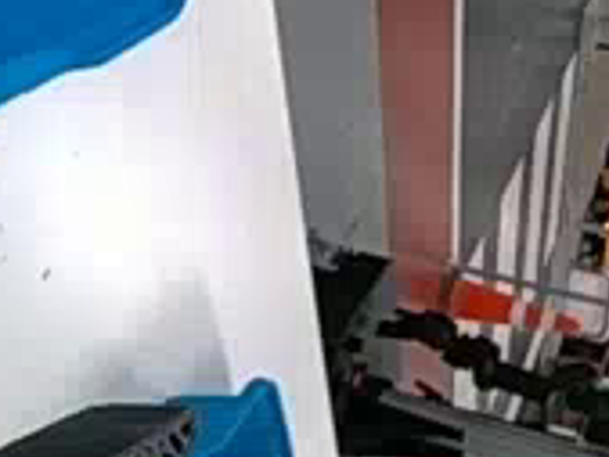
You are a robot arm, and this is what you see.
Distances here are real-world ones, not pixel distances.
need distance point <473, 106> to point <138, 228>
Tell me briefly.
The distance is about 3.73 meters.
Please tell me the depth of point <138, 228> as seen from the camera. Tell me briefly.
0.55 meters, roughly.
What distance is point <517, 232> from the camera at? Tell me briefly.
About 5.88 meters from the camera.
Judging by depth only, is point <304, 383> nearer to the viewer than point <473, 106>?
Yes
Of point <459, 358> and point <531, 102>, which one is farther from the camera? Tell me briefly.
It would be point <531, 102>.
Point <19, 59> is how far from the camera? Tell me briefly.
0.35 meters or so.
What's the distance between point <304, 383> and point <19, 59>? Tell me briefly.
Around 0.56 meters, point to point.
If you measured straight from point <459, 358> to point <531, 102> with a ruler, what would you get? Tell me briefly.
Looks like 3.74 meters.
